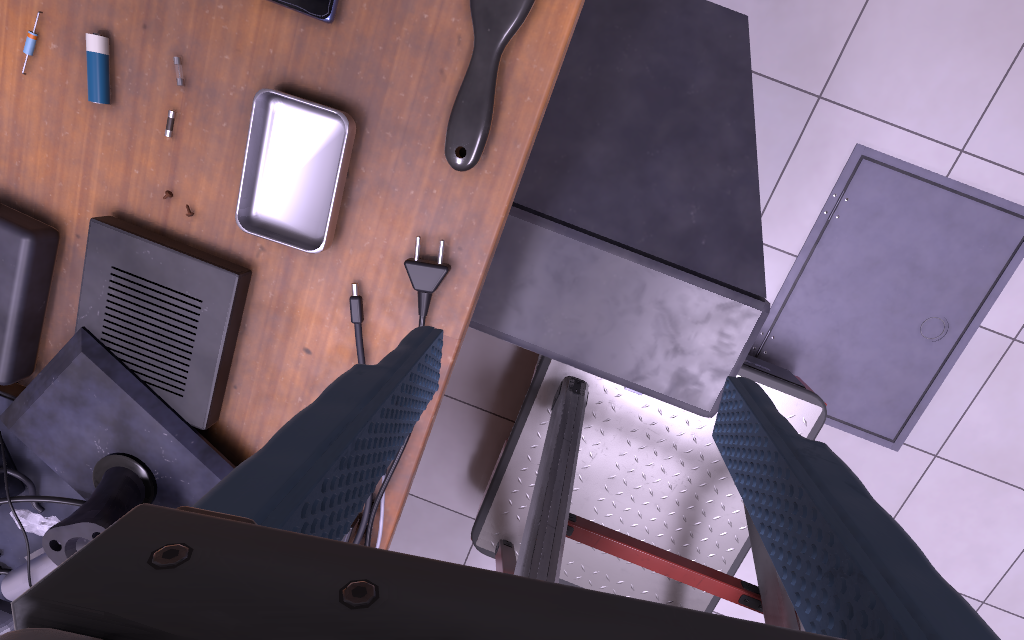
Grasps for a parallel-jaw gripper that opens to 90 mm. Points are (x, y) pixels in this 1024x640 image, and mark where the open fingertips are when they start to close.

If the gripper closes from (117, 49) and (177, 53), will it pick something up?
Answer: No

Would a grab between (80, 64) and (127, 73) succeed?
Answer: Yes

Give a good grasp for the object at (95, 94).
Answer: [[83, 65], [124, 72]]

